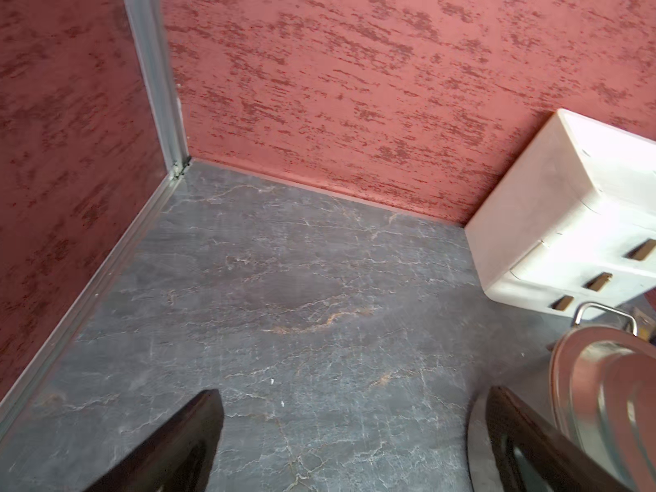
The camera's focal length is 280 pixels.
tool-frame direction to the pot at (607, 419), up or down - Down
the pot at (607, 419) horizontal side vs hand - Right
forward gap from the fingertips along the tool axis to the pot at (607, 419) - 4 inches
